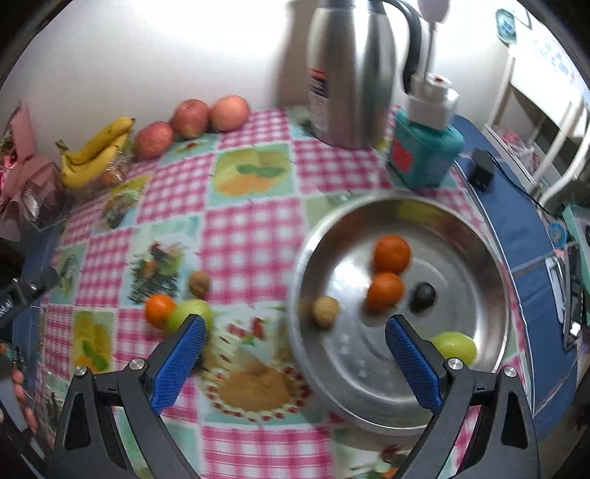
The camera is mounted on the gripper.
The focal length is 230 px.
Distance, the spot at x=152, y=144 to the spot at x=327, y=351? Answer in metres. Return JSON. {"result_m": 0.430}
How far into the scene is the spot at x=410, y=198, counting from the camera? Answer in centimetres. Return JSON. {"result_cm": 21.7}
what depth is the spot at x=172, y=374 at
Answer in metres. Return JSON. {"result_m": 0.070}
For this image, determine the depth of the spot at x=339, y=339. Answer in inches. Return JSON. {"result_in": 7.6}
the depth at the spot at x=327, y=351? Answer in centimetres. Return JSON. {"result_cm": 18.5}
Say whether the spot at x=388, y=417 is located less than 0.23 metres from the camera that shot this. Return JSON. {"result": true}
